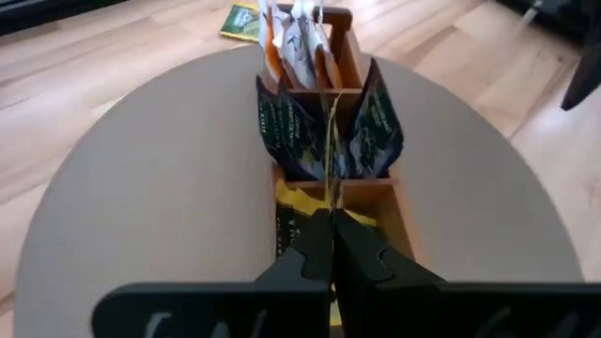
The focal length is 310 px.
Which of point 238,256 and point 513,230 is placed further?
point 513,230

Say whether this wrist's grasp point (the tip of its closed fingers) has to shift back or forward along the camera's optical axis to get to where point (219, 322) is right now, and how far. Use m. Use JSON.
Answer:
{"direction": "back", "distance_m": 0.074}

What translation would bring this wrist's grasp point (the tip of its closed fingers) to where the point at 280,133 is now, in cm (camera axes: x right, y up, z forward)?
(-2.3, 4.1, 6.6)

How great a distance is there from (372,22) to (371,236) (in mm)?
356

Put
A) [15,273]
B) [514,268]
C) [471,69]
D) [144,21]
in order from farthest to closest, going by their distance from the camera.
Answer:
[471,69], [144,21], [514,268], [15,273]

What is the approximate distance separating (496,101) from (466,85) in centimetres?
3.4

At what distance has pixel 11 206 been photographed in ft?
0.635

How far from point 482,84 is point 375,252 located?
0.331 m

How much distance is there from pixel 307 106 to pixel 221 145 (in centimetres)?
7.7

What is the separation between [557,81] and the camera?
0.348 meters

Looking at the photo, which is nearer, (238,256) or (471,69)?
(238,256)

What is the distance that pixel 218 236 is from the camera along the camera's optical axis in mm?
199

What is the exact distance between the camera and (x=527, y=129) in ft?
0.973

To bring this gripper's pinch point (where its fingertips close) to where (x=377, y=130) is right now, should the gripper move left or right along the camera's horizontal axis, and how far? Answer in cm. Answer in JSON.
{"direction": "right", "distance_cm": 3.2}

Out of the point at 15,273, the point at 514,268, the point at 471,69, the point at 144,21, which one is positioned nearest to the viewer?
the point at 15,273

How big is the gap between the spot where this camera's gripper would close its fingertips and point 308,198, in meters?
0.056

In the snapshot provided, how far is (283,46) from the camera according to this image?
203 millimetres

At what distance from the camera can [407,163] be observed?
0.826 ft

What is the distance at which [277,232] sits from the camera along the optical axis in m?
0.147

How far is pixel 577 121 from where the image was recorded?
1.026 feet

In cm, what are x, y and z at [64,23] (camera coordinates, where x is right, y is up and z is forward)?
(-23.5, 14.5, 29.6)

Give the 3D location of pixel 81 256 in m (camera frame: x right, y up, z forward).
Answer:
(-0.133, -0.051, 0.181)

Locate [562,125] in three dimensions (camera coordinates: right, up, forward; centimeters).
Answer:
(26.4, 4.7, 30.6)

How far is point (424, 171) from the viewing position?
250 millimetres

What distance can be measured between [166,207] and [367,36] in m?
0.286

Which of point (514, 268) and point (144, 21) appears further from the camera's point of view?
point (144, 21)

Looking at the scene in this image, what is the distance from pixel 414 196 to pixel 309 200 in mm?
109
